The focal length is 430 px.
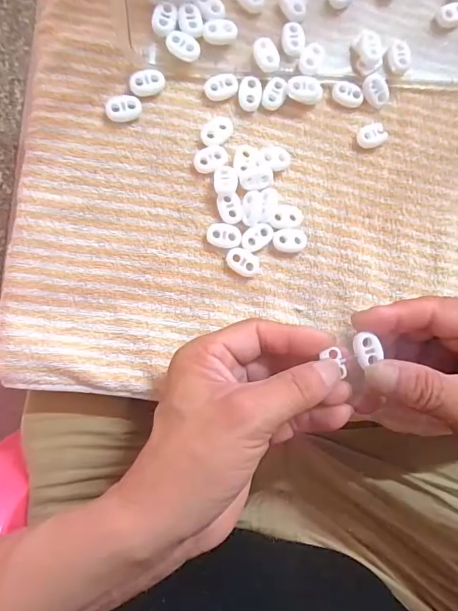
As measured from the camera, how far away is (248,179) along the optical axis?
0.912ft

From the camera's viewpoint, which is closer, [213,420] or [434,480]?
[213,420]

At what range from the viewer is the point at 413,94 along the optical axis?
0.304m

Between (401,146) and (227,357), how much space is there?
19.9 centimetres

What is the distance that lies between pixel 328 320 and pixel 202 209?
0.368 feet

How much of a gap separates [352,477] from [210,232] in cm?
25.0

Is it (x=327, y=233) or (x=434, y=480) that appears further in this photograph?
(x=434, y=480)

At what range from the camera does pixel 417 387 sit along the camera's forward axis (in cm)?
22.2

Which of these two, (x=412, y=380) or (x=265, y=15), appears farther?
(x=265, y=15)

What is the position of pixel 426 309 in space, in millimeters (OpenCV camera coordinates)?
(105, 2, 228)

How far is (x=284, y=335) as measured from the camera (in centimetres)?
23.5

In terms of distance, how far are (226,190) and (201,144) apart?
0.036 m

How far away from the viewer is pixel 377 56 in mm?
285

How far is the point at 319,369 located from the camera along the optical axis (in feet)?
0.736

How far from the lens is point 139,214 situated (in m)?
0.274

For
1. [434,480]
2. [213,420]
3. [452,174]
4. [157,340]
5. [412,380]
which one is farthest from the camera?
[434,480]

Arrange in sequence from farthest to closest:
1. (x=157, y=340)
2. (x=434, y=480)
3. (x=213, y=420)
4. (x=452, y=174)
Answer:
1. (x=434, y=480)
2. (x=452, y=174)
3. (x=157, y=340)
4. (x=213, y=420)

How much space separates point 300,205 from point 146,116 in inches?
4.61

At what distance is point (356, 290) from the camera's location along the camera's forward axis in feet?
0.948

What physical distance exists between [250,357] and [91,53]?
0.708 ft

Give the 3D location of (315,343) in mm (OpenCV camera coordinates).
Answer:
(47, 21, 234)

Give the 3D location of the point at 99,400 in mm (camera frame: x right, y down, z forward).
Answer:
(-87, 64, 286)

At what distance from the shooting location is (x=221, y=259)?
0.280m
